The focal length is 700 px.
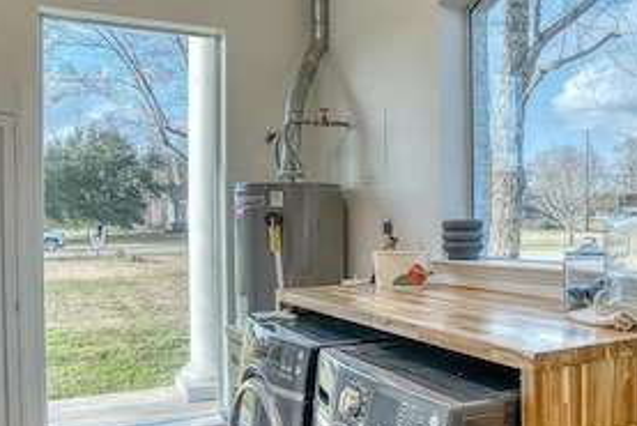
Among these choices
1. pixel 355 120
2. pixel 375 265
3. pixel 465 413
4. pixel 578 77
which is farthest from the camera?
pixel 355 120

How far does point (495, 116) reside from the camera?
2769 millimetres

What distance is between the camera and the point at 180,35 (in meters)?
3.85

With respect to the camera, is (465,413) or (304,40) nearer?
(465,413)

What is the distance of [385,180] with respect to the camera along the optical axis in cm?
326

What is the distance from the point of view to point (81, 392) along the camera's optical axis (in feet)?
12.3

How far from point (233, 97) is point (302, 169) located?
20.2 inches

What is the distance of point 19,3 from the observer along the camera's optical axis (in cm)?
347

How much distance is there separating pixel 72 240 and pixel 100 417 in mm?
908

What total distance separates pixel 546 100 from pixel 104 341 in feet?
8.27

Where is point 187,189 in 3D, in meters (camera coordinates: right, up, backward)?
(-0.67, 0.12, -3.93)

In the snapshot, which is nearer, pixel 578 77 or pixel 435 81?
pixel 578 77

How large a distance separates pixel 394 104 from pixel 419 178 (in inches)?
15.6

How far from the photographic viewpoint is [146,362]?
386cm

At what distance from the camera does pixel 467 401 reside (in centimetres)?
137

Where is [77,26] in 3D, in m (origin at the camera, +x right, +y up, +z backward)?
(-1.14, 0.90, -3.68)

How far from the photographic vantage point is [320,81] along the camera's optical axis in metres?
3.91

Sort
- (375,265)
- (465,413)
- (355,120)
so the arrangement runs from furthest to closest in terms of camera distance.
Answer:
(355,120) > (375,265) > (465,413)

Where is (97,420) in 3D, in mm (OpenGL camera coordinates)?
(-1077, -1045, -3736)

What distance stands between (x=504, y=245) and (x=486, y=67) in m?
0.73

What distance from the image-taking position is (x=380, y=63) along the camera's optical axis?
10.8 feet

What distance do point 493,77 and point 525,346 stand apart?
1.62 metres

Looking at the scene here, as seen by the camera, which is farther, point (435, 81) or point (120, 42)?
point (120, 42)
